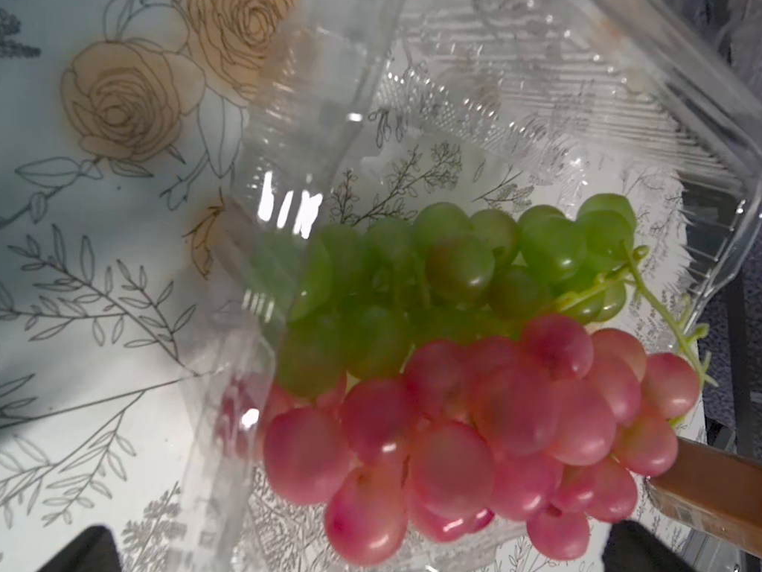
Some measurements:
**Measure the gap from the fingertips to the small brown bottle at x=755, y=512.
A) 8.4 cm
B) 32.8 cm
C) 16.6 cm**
B

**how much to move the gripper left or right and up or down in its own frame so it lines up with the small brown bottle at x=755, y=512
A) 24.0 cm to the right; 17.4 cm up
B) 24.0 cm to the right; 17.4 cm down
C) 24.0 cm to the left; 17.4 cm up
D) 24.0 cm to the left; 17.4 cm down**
B

